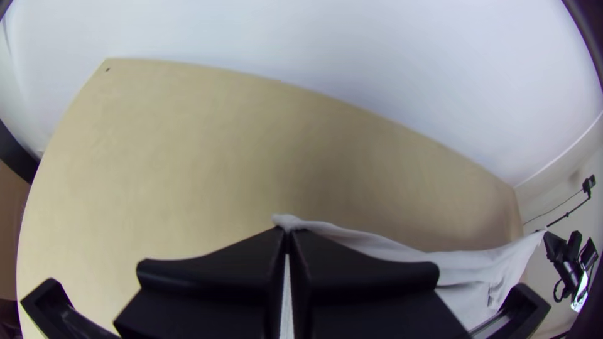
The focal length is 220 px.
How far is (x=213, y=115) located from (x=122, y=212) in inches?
5.14

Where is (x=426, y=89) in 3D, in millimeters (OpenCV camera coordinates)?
(213, -127, 266)

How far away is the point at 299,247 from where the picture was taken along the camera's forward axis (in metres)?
0.067

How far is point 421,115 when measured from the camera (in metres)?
0.315

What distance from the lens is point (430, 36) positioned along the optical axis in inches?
7.30

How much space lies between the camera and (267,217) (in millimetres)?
181

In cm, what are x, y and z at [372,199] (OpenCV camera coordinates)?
(9.2, 3.0, 22.5)

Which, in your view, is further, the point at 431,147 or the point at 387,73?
the point at 431,147

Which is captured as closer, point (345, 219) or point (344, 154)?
point (345, 219)

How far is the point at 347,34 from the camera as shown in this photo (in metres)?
0.208

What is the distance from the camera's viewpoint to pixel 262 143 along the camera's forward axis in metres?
0.212

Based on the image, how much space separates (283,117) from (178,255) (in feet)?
0.575

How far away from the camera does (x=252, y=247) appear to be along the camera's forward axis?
6.8 cm

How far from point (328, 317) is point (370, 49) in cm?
27.7

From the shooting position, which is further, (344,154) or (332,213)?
(344,154)

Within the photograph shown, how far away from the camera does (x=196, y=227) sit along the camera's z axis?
159 mm

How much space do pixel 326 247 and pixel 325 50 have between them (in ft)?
0.791

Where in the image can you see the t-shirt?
(389, 248)
